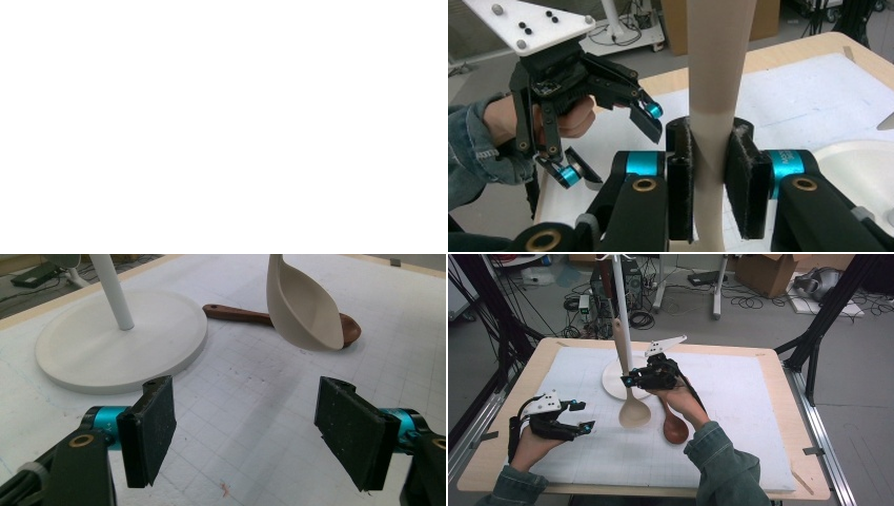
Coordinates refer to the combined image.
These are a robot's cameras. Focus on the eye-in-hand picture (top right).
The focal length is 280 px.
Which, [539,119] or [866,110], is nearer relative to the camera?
[539,119]

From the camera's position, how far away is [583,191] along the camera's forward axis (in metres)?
0.359

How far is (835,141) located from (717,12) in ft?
1.130

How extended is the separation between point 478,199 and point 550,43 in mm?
1379

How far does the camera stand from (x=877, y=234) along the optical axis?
0.192ft

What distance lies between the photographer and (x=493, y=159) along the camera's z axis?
0.313 meters

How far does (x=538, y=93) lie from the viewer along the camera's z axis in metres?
0.240

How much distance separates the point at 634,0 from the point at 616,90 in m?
2.174

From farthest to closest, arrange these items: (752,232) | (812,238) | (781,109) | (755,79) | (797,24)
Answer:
(797,24), (755,79), (781,109), (752,232), (812,238)

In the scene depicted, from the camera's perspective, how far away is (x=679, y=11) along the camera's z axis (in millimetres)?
1709

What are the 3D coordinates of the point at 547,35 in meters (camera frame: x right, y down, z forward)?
(-0.094, -0.070, 0.216)

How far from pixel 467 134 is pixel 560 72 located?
0.471 ft

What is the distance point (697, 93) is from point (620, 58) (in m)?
2.000

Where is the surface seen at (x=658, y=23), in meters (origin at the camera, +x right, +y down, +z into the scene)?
(-0.089, -0.765, 2.089)

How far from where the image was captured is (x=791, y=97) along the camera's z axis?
0.417 metres

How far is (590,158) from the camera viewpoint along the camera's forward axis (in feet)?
1.322

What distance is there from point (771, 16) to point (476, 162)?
1867 mm

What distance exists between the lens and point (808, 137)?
1.163ft

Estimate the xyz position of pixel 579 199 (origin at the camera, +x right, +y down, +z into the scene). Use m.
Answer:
(-0.114, 0.093, 0.350)

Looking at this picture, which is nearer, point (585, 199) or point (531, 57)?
point (531, 57)

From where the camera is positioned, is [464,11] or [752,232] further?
[464,11]

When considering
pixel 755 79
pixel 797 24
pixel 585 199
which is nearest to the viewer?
pixel 585 199

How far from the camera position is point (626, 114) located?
46.3cm
